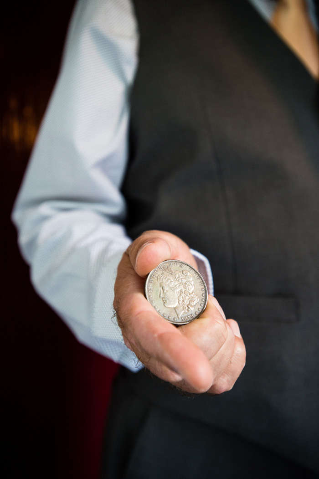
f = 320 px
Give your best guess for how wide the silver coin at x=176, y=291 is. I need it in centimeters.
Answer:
Approx. 3.8 centimeters
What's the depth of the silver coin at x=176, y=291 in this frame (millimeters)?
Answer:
Approx. 191 millimeters
